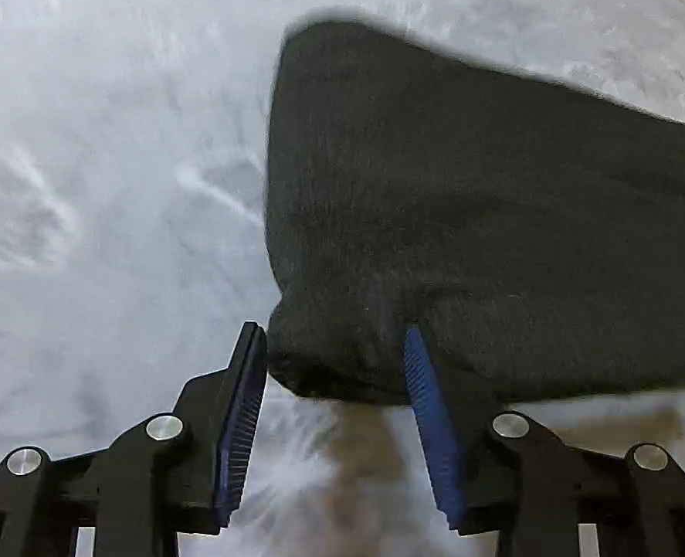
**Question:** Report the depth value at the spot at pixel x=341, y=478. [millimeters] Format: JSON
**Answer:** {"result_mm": 156}

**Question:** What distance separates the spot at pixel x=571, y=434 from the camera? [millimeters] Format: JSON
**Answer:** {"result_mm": 178}

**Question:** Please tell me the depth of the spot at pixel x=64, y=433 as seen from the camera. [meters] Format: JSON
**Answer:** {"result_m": 0.143}

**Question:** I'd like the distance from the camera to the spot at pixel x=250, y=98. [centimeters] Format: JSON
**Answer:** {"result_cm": 25.3}

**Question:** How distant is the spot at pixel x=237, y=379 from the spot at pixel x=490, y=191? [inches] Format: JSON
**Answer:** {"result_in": 5.7}

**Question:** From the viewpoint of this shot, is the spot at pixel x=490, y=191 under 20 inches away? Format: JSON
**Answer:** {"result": true}

